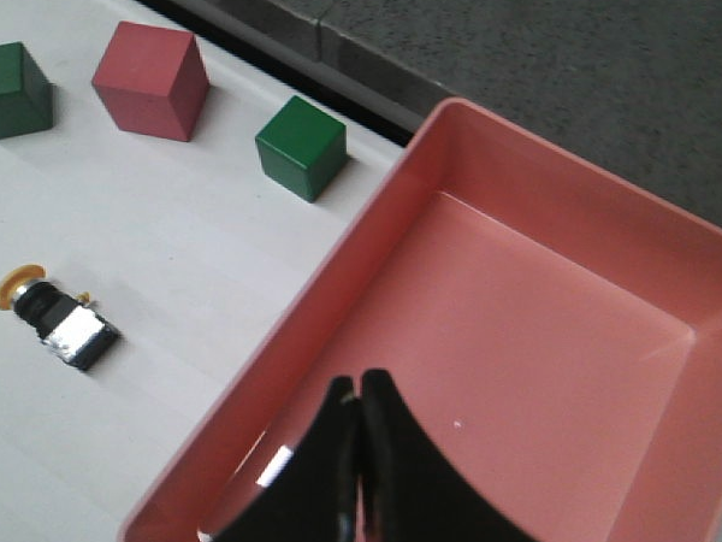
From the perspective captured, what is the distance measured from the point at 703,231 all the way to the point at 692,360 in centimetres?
11.0

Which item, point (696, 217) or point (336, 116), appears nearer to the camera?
point (696, 217)

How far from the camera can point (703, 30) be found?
16.49 inches

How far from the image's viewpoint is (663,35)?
1.363ft

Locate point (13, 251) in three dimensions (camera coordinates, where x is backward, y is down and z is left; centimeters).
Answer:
(-44.1, -1.5, 25.8)

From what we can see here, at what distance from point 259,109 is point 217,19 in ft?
0.261

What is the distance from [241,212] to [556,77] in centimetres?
24.6

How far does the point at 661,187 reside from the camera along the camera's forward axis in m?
0.365

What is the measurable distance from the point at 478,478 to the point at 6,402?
1.029ft

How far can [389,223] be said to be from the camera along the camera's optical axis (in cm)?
39.3

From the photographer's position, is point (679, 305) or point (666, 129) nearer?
point (666, 129)

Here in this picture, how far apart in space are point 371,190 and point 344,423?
383 millimetres

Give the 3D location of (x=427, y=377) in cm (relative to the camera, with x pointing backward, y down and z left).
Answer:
(-40.5, 7.2, -4.5)

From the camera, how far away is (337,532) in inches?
2.58

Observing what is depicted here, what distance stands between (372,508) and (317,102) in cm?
44.2

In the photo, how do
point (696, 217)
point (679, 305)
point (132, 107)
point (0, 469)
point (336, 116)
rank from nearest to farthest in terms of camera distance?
1. point (696, 217)
2. point (0, 469)
3. point (679, 305)
4. point (132, 107)
5. point (336, 116)

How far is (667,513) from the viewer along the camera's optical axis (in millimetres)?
334

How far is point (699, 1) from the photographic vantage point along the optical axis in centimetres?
43.0

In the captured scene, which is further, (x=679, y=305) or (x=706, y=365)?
(x=679, y=305)

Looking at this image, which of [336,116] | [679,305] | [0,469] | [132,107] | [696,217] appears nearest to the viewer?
[696,217]

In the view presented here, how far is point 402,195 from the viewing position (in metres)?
0.387

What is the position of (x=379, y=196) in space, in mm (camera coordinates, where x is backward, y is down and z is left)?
(-350, -44, -11)

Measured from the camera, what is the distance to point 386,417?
9.4 cm
